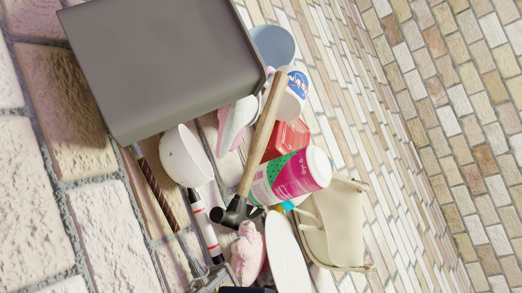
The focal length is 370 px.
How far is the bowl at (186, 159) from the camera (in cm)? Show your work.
Opposite edges: (169, 129), (198, 187)
Real size ≈ 10.4 cm
Apparent size = √((198 − 169)² + (187 − 129)²) = 65 px
Distance from the camera = focal length × real size ÷ apparent size = 370 × 10.4 ÷ 65 = 59.2 cm
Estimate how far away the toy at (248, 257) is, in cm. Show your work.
Opposite edges: (249, 220), (246, 286)
Real size ≈ 11.4 cm
Apparent size = √((249 − 246)² + (286 − 220)²) = 66 px
Distance from the camera = focal length × real size ÷ apparent size = 370 × 11.4 ÷ 66 = 63.9 cm
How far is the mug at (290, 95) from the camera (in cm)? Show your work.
Opposite edges: (297, 66), (276, 120)
Real size ≈ 12.8 cm
Apparent size = √((297 − 276)² + (120 − 66)²) = 58 px
Distance from the camera = focal length × real size ÷ apparent size = 370 × 12.8 ÷ 58 = 81.7 cm
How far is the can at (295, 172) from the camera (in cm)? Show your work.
Opposite edges: (248, 194), (330, 163)
Real size ≈ 17.7 cm
Apparent size = √((330 − 248)² + (194 − 163)²) = 88 px
Distance from the camera = focal length × real size ÷ apparent size = 370 × 17.7 ÷ 88 = 74.4 cm
